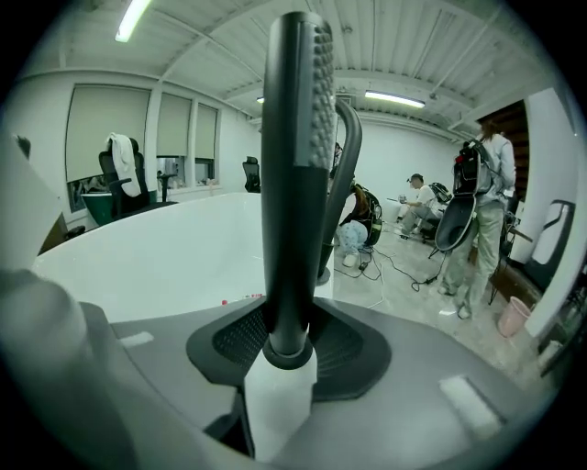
The photo places point <191, 122> at a depth of 7.3 feet.
The distance between the lens and point <256, 184> is 10.0 feet.
Of point <191, 257> and point <235, 175>, the one sitting further away is point <235, 175>.
The photo places point <359, 235> at a depth of 3.6 feet.
From the viewpoint of this photo, point <397, 220> is 10.1 feet away.
The distance from the camera to point <385, 195> is 10.7 feet.
